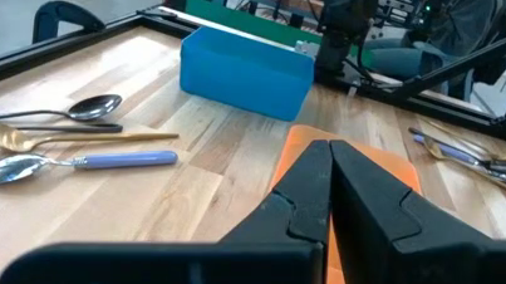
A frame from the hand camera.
Prompt: How deep is the gold spoon located at 10,140 relative to the fingertips, in the gripper's pointing direction, in inches? Use a full sentence.
Response: The along-axis distance from the fingertips to the gold spoon located at 10,140 works out to 8.4 inches.

Prompt: What's the camera's distance to the gold handle located at 128,136, in inches? Use a full sentence.
Response: In camera coordinates, the gold handle located at 128,136 has a depth of 16.6 inches.

Prompt: Please report the left/right offset of the gold handle located at 128,136 from the gripper. In inches, please. Use a full sentence.
Response: Centering the tool tip on the gold handle located at 128,136 calls for a sideways translation of 7.2 inches to the left.

